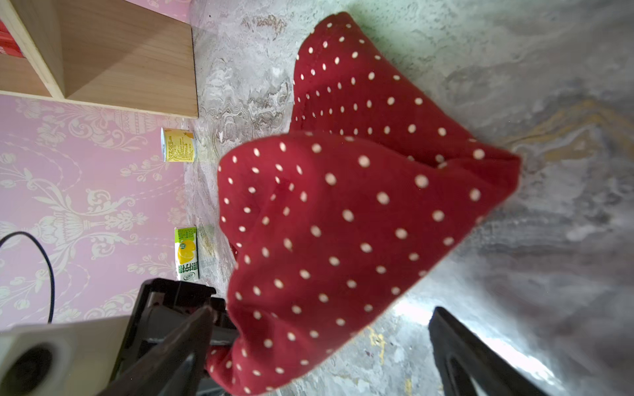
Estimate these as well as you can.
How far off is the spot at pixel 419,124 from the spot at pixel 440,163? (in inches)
around 0.9 in
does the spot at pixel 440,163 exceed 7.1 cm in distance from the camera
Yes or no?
yes
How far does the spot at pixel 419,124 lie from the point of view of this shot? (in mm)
around 107 mm
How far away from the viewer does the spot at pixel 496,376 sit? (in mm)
around 62 mm
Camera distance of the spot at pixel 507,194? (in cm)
around 8.7 cm
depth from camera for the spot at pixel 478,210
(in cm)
around 8.4 cm
